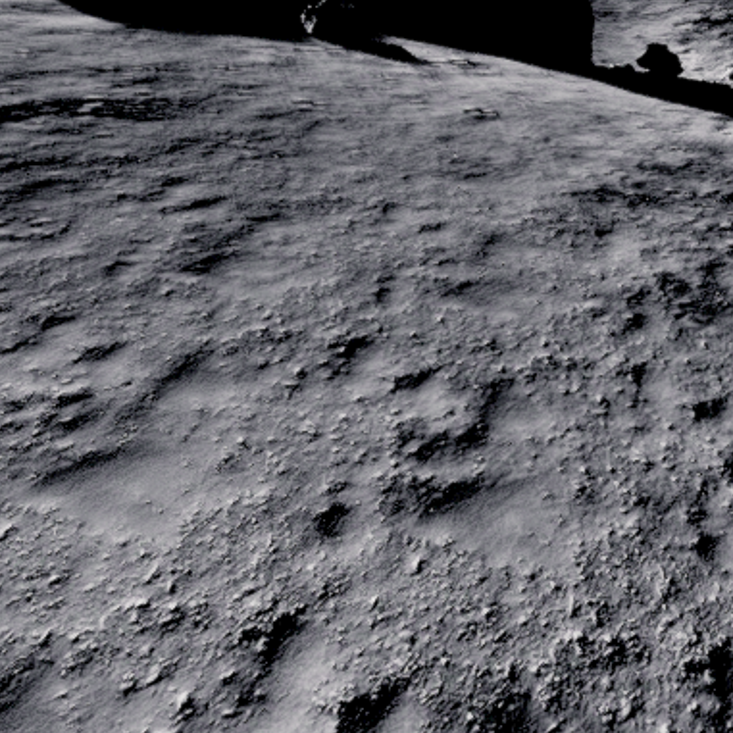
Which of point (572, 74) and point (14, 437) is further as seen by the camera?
point (572, 74)

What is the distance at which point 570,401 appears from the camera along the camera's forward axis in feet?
26.3

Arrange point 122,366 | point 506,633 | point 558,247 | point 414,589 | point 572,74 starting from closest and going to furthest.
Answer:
1. point 506,633
2. point 414,589
3. point 122,366
4. point 558,247
5. point 572,74

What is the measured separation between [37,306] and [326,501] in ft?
17.7

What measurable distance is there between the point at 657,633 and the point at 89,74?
17.1 m

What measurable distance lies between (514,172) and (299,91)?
6334mm

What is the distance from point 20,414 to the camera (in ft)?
26.4

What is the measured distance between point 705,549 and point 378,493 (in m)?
3.68

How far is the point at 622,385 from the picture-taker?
8.22m

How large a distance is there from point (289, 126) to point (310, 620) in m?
11.6

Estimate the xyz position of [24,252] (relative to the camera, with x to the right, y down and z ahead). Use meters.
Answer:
(-5.17, -1.77, 10.51)

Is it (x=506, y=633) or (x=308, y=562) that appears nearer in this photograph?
(x=506, y=633)

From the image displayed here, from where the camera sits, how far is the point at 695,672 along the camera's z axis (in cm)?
535

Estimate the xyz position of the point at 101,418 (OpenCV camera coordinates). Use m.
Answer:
(-3.07, 0.62, 7.96)

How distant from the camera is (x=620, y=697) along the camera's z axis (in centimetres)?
525

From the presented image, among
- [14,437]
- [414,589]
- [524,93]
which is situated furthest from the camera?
[524,93]

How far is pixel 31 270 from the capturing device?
10187 mm

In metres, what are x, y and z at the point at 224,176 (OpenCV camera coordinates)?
(-2.65, -3.72, 12.56)

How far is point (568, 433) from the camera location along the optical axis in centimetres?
759

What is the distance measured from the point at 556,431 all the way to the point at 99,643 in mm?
5306

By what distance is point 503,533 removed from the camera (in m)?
6.56

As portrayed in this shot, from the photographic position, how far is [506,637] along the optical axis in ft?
18.7

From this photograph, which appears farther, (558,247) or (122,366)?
(558,247)
